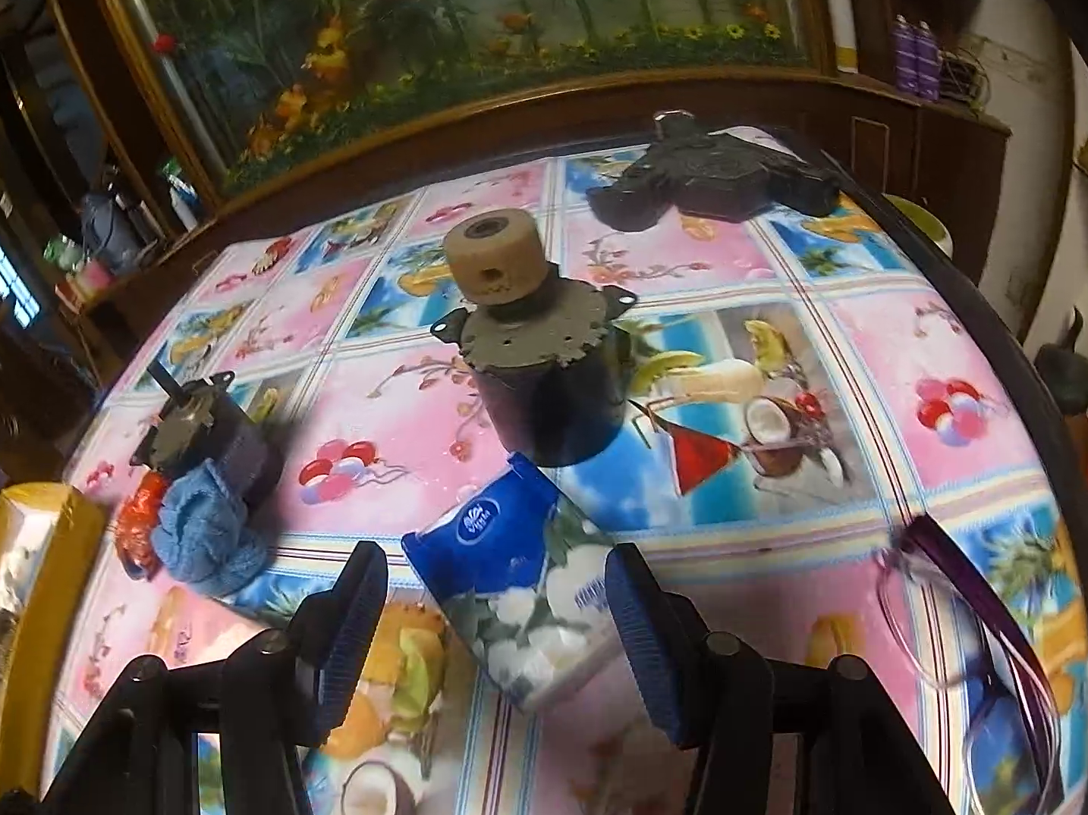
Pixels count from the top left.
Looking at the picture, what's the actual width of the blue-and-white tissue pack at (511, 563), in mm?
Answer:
54 mm
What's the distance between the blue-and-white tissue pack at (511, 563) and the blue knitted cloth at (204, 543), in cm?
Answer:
13.3 cm
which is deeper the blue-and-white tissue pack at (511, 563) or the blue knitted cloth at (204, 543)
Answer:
the blue knitted cloth
